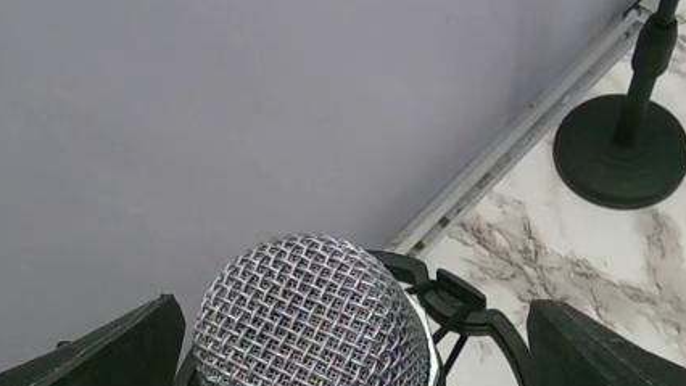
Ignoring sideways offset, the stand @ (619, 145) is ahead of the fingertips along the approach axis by 31.1 cm.
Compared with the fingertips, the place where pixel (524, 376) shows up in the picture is lower.
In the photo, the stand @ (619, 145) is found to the right of the gripper.
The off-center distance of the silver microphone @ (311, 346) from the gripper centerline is 0.7 cm left.
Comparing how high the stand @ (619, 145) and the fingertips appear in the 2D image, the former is higher.
